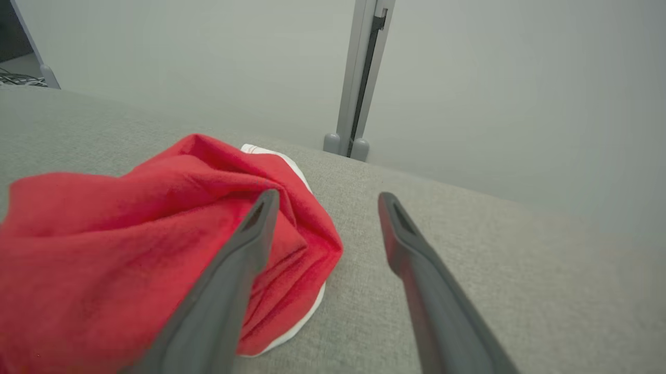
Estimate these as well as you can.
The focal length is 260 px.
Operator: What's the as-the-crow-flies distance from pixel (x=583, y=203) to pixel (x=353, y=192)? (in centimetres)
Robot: 56.2 cm
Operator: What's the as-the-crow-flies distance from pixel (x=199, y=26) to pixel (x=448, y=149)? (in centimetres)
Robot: 59.4 cm
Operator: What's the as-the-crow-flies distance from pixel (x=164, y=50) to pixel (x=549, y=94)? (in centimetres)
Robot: 81.0 cm
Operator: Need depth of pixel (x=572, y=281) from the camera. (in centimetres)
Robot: 22.0 cm
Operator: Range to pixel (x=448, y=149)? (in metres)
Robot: 0.538 m
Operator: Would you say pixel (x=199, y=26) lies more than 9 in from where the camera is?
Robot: yes
